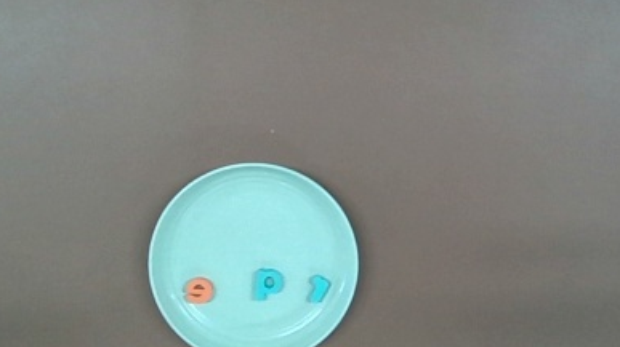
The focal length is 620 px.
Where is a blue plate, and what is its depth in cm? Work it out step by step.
Position in the image: (255, 261)
Edges: (149, 263), (358, 263)
Size in pixels = 358 - 149 = 209 px
True size ≈ 20.2 cm
Depth = focal length * true size / size in pixels = 620 * 20.2 / 209 = 59.9 cm
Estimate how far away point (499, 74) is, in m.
0.605
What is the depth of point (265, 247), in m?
0.612
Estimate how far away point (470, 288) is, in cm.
62.8
